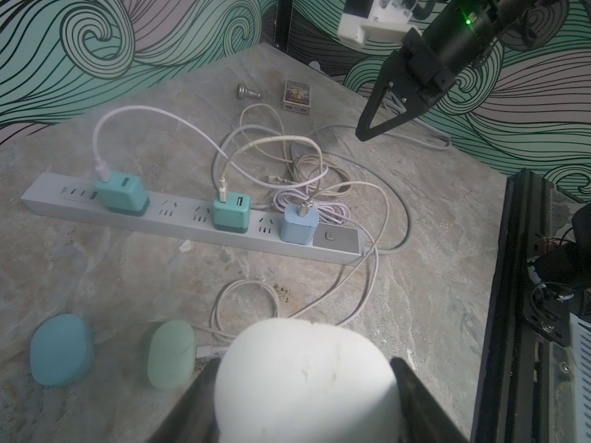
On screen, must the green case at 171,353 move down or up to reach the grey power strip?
up
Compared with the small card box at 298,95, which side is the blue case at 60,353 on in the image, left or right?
left
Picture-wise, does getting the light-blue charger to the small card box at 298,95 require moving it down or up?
up
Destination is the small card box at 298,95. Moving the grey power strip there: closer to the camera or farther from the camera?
farther
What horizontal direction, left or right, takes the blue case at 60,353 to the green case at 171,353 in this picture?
right
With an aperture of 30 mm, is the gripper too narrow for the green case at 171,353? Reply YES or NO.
YES
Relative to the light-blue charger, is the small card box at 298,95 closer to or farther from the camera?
farther
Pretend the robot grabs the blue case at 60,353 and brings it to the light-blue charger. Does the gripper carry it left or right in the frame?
right
